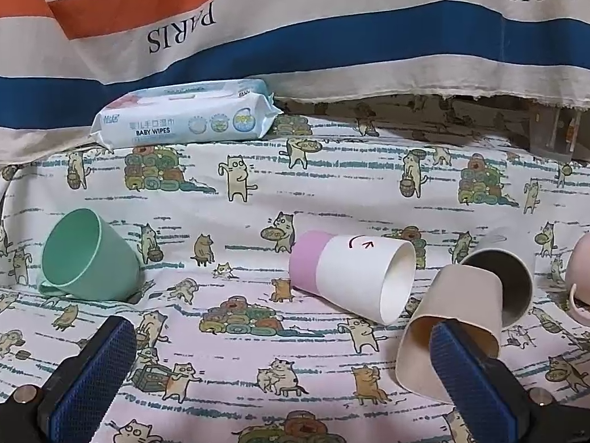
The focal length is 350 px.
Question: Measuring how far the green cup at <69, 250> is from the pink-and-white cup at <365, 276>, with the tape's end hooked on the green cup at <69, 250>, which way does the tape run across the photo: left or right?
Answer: right

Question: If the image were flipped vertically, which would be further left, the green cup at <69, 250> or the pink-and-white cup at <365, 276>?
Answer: the green cup

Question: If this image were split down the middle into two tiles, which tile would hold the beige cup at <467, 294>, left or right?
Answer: right

